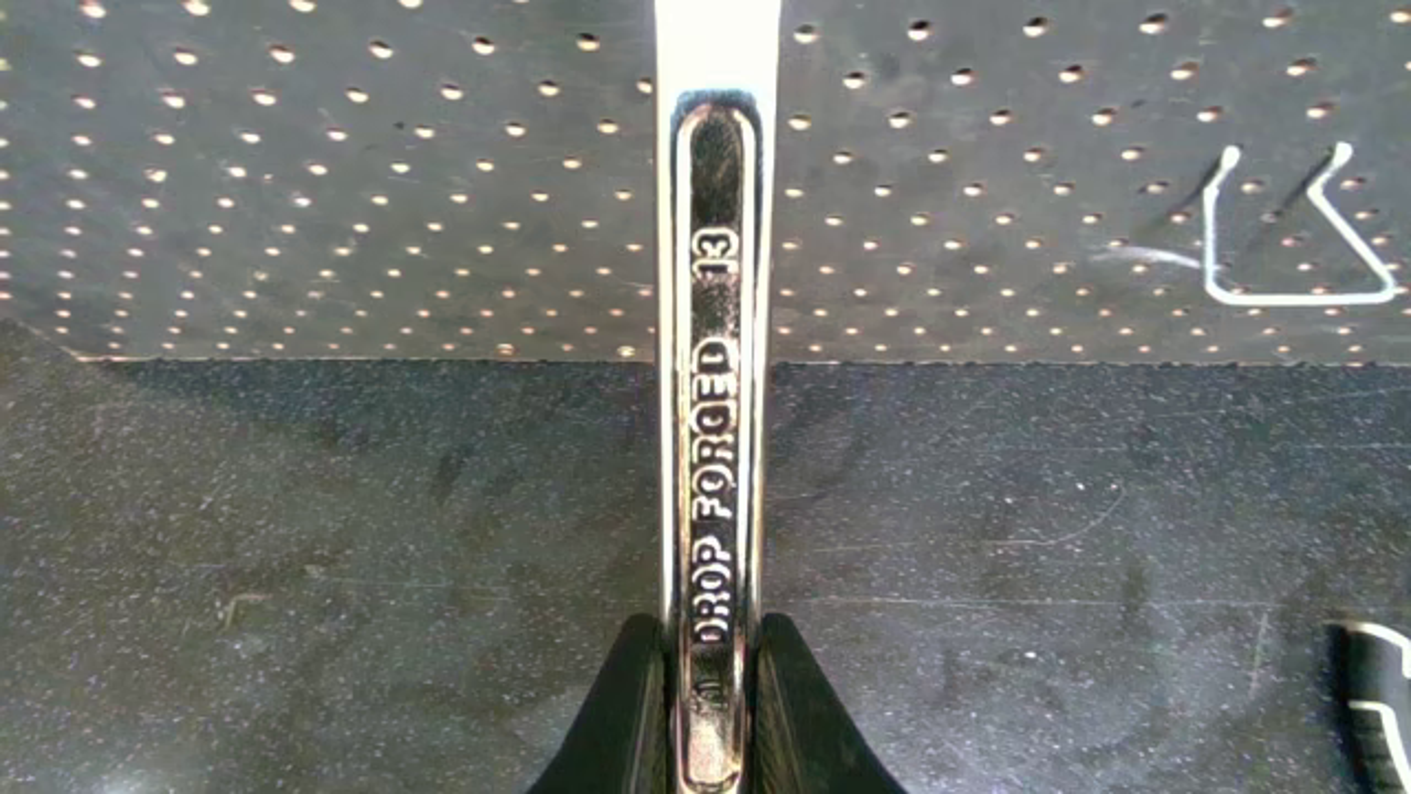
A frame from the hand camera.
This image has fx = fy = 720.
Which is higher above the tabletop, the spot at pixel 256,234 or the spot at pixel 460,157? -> It's the spot at pixel 460,157.
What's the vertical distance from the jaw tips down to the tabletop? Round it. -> The tips are 18 cm up.
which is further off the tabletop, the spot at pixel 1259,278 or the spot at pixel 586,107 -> It's the spot at pixel 586,107.
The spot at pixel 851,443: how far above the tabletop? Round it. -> It's 0 cm up.
